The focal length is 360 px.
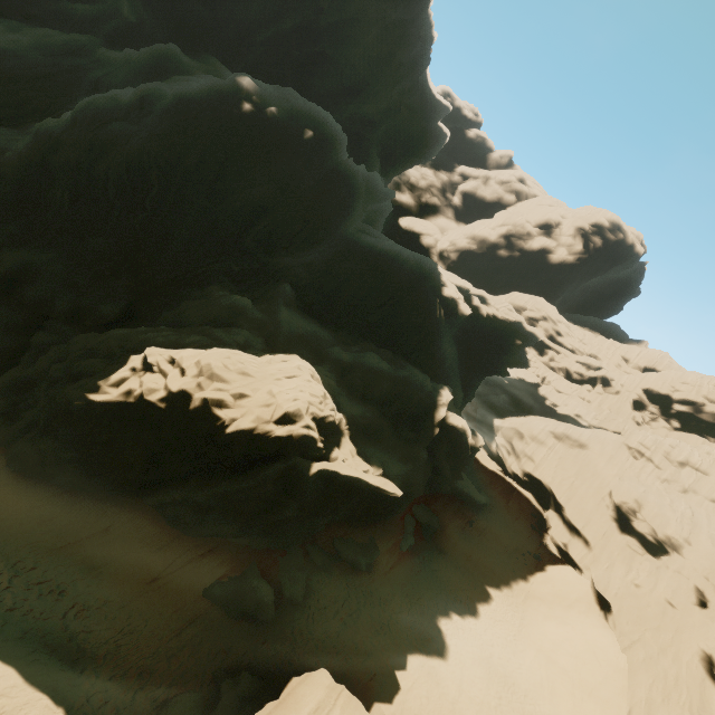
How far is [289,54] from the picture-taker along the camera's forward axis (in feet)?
115

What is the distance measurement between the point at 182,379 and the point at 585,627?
1380 inches

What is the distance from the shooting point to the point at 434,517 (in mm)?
33531

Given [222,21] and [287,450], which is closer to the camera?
[287,450]

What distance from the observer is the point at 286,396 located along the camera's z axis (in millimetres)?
16859

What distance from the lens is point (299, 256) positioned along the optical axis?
30.2 metres

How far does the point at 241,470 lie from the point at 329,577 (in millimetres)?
11499

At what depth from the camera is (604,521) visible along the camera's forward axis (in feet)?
120

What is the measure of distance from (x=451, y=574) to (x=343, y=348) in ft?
69.5

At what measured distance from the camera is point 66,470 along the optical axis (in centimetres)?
1591

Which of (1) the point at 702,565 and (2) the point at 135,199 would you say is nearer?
(2) the point at 135,199

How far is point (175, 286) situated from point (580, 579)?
1721 inches

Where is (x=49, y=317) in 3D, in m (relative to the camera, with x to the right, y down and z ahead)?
(-20.06, -2.58, 23.30)

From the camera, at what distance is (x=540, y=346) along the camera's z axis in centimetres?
6297

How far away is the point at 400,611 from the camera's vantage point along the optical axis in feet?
77.3

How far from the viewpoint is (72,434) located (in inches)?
604

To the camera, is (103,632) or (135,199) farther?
(135,199)

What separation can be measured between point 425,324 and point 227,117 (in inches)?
886

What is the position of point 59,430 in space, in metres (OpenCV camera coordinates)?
(-12.96, 3.19, 15.56)

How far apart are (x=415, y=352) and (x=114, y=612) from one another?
26.9m

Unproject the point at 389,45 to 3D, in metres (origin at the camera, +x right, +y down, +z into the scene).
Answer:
(3.49, -34.23, 39.19)

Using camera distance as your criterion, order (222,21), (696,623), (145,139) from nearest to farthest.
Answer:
(145,139) → (696,623) → (222,21)

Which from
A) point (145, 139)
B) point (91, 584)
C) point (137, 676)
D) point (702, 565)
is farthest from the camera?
point (702, 565)
